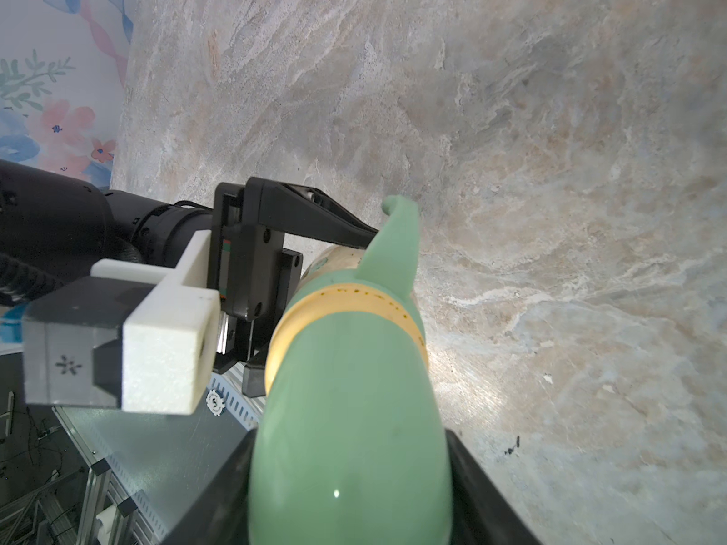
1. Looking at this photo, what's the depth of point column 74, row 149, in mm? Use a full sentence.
Along the camera's viewing axis, point column 74, row 149 is 550 millimetres out.
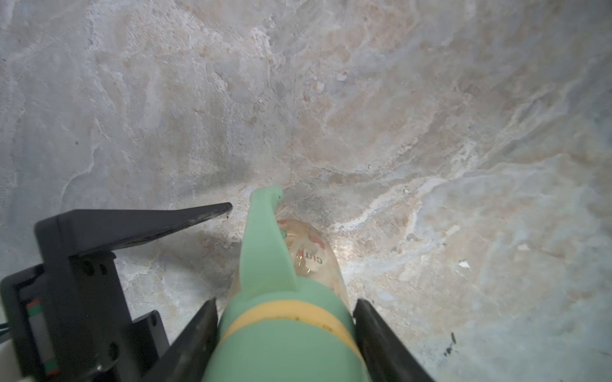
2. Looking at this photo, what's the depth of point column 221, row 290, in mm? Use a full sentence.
Along the camera's viewing axis, point column 221, row 290 is 198 millimetres out.
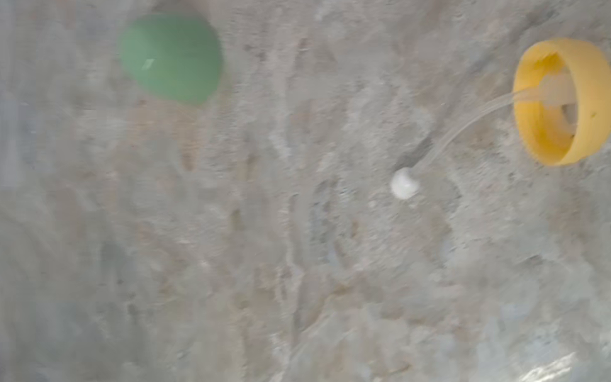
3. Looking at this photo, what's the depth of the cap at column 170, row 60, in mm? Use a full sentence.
Along the camera's viewing axis, the cap at column 170, row 60 is 316 millimetres out.
